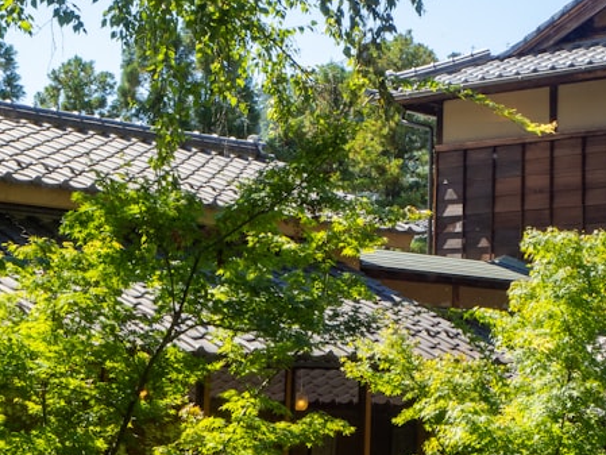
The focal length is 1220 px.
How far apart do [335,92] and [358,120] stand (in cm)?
127

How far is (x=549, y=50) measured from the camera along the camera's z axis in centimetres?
1681

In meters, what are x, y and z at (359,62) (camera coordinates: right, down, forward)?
(0.36, -1.04, 7.69)

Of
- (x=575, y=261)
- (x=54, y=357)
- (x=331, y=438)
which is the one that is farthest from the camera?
(x=331, y=438)

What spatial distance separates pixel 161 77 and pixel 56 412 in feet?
7.62

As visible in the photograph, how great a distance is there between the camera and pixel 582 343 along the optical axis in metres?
9.13

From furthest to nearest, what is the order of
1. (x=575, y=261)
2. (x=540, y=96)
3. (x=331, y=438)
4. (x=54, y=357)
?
(x=540, y=96)
(x=331, y=438)
(x=575, y=261)
(x=54, y=357)

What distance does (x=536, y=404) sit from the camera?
880 centimetres

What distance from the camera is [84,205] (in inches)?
266

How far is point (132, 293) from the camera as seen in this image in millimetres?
9386

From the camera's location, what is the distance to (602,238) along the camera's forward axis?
9.49m

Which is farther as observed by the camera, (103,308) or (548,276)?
(548,276)

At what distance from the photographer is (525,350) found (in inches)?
372

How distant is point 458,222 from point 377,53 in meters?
9.26

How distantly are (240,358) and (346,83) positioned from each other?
1.89 metres

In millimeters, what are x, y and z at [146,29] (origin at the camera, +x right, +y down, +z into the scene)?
(-997, -1267, 7829)

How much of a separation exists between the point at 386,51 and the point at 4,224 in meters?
4.29

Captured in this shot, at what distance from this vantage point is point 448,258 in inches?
632

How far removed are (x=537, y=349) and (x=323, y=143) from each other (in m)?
3.43

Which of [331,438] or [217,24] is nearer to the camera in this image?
[217,24]

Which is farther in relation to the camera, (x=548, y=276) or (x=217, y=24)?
(x=548, y=276)

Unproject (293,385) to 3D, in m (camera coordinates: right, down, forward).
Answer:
(-0.08, 1.45, 11.46)

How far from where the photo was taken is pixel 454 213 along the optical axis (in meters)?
16.8
